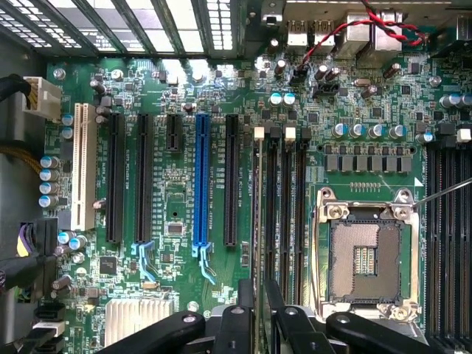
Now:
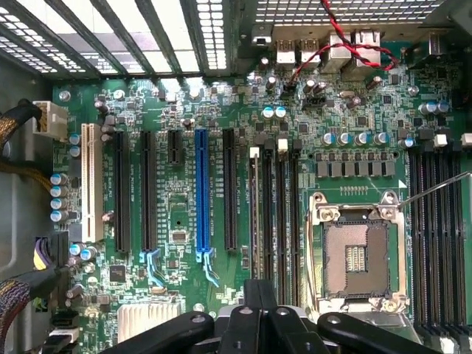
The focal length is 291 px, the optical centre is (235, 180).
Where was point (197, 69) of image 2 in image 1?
[201, 50]
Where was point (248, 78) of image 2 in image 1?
[256, 62]
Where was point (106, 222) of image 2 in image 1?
[98, 210]
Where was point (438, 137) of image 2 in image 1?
[461, 132]
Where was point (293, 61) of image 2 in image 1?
[305, 44]
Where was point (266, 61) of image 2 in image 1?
[276, 43]
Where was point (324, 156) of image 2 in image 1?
[335, 149]
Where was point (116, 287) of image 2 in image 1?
[106, 279]
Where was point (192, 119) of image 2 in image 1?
[194, 104]
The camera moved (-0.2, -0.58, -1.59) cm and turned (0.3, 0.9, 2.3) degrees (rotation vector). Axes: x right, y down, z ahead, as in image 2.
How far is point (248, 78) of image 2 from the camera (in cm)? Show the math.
Same point in image 1: (256, 62)
Lens distortion: small
With the camera's turn undone = (256, 62) rotated by (-0.3, -0.9, -2.3) degrees = (247, 63)
Disparity in y = 63 - 78 = -15 px
Pixels from centre = 63 - 180 = -117 px
Depth = (focal length * move down - pixels from centre * move ahead) / disparity = (291 * (-0.58) - (-117) * (-1.59)) / (-15) = (-168.78 - 186.03) / (-15) = -354.81 / (-15) = 23.7 cm
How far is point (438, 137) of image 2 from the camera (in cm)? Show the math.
Same point in image 1: (461, 132)
Lens distortion: small
With the camera's turn undone = (461, 132) rotated by (-0.3, -0.9, -2.3) degrees = (452, 125)
Disparity in x = 452 - 438 = 14 px
Pixels from centre = 452 - 235 = 217 px
Depth = (focal length * move right - pixels from centre * move ahead) / disparity = (291 * (-0.2) - 217 * (-1.59)) / 14 = (-58.2 - (-345.03)) / 14 = 286.83 / 14 = 20.5 cm
